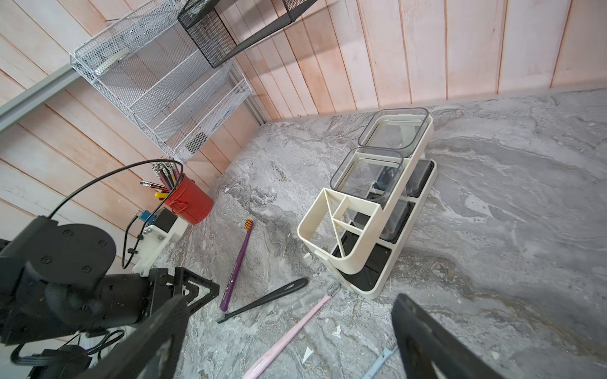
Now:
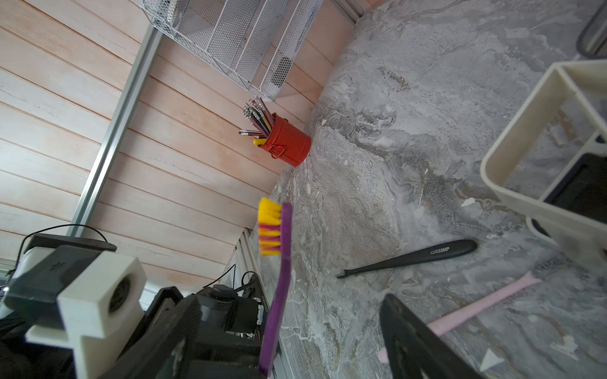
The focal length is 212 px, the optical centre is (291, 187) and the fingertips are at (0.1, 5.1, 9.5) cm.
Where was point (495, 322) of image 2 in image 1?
[311, 328]
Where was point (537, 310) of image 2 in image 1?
[328, 315]
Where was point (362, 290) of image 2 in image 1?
[237, 329]
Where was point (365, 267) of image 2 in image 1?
[242, 308]
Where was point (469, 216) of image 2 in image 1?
[306, 264]
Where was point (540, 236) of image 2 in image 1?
[330, 271]
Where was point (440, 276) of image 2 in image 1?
[288, 305]
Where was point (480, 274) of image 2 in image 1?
[308, 299]
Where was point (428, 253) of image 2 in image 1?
[283, 289]
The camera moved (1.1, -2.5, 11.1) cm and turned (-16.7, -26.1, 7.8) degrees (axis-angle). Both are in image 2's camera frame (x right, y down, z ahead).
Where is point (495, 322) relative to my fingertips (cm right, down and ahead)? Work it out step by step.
Match in image 1: (311, 328)
Lens distortion: small
Without the rotation = (311, 328) rotated by (16.7, 26.1, -7.8) degrees = (427, 256)
Shift in x = 427 − 495 = -68 px
Pixels from centre = 427 − 291 = 136 px
Depth = (focal length × move right − pixels from centre × move ahead) ÷ shift = (212 × 1.1 − 136 × 11.1) ÷ (-68) = (233.2 − 1509.6) ÷ (-68) = -1276.4 ÷ (-68) = 18.8 cm
Right of the camera ≈ 18.2 cm
Down from the camera ≈ 11.2 cm
From the fingertips = (right, down, depth) − fingertips = (18.2, 11.2, 18.8) − (0.1, 5.1, 9.5) = (18.1, 6.1, 9.3) cm
Would the fingertips close on that exact spot? no
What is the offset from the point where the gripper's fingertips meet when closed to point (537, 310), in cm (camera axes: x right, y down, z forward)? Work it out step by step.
Match in image 1: (328, 315)
Lens distortion: small
Without the rotation = (328, 315) rotated by (16.7, 26.1, -7.8) degrees = (448, 245)
Shift in x = 448 − 537 = -89 px
Pixels from centre = 448 − 291 = 157 px
Depth = (focal length × move right − pixels from centre × move ahead) ÷ shift = (212 × 1.1 − 157 × 11.1) ÷ (-89) = (233.2 − 1742.7) ÷ (-89) = -1509.5 ÷ (-89) = 17.0 cm
Right of the camera ≈ 19.8 cm
Down from the camera ≈ 9.3 cm
From the fingertips = (right, down, depth) − fingertips = (19.8, 9.3, 17.0) − (0.1, 5.1, 9.5) = (19.7, 4.2, 7.5) cm
Would the fingertips close on that exact spot? no
